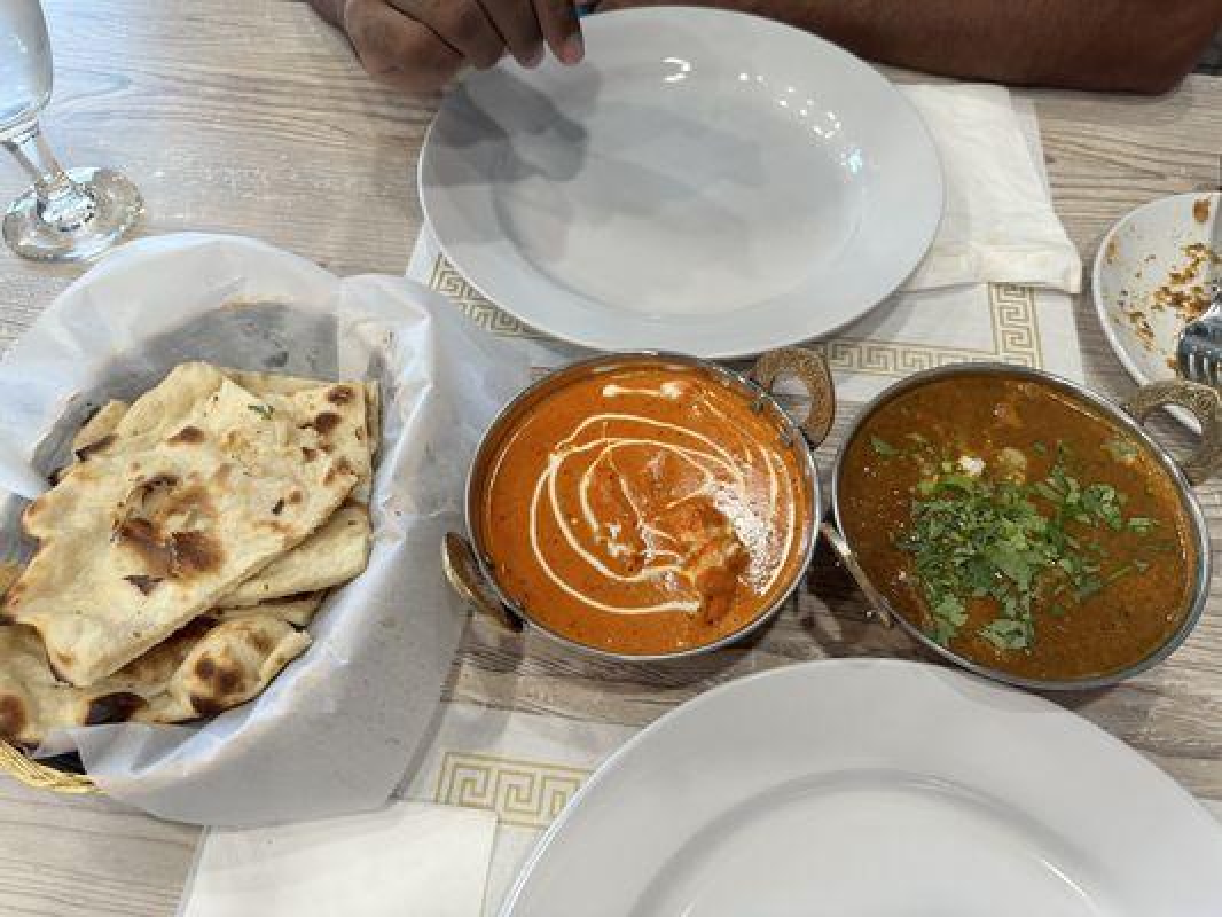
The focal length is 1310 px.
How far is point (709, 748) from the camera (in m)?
0.491
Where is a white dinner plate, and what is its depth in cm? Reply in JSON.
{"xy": [682, 186], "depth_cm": 70.0}
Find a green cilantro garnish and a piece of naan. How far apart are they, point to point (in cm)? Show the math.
Green cilantro garnish: at (1012, 549), depth ≈ 52.6 cm
Piece of naan: at (322, 544), depth ≈ 52.5 cm
Offset in the image plane ≈ 27.8 cm
Depth offset = 52.6 − 52.5 = 0.1 cm
Total distance = √(offset in the image plane² + depth offset²) = √(27.8² + 0.1²) = 27.8 cm
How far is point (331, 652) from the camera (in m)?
0.489
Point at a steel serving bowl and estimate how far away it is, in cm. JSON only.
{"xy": [750, 386], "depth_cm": 56.5}
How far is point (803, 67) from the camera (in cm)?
74.3
